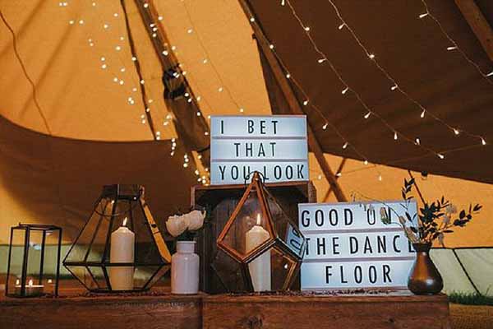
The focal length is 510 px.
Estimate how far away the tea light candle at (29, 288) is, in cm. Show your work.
Endpoints: (15, 286), (43, 288)
Physical size: about 6.9 cm
Size in pixels = sqrt((43 - 15)^2 + (288 - 286)^2) = 28 px
Distance from the camera = focal length * physical size / size in pixels = 510 * 6.9 / 28 = 125.7 cm
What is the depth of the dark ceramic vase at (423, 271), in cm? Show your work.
Endpoints: (425, 242), (425, 295)
Physical size: about 11.5 cm
Size in pixels = 295 - 242 = 53 px
Distance from the camera = focal length * physical size / size in pixels = 510 * 11.5 / 53 = 110.7 cm
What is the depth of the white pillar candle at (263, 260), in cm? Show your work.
Endpoints: (257, 213), (259, 292)
Physical size: about 19.3 cm
Size in pixels = sqrt((259 - 257)^2 + (292 - 213)^2) = 79 px
Distance from the camera = focal length * physical size / size in pixels = 510 * 19.3 / 79 = 124.6 cm
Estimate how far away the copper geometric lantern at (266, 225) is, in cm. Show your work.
Endpoints: (258, 173), (258, 292)
Physical size: about 29.5 cm
Size in pixels = 292 - 173 = 119 px
Distance from the camera = focal length * physical size / size in pixels = 510 * 29.5 / 119 = 126.4 cm
